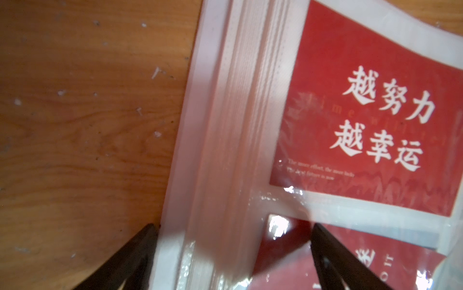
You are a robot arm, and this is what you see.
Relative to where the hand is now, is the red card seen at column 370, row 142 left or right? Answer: Right
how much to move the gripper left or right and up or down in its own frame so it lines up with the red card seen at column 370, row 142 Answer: Right 8.6 cm, up 4.2 cm
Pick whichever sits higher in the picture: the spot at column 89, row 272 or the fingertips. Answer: The fingertips
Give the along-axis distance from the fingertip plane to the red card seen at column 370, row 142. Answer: 2.7 cm
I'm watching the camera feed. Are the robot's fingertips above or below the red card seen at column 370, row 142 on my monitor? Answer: Below
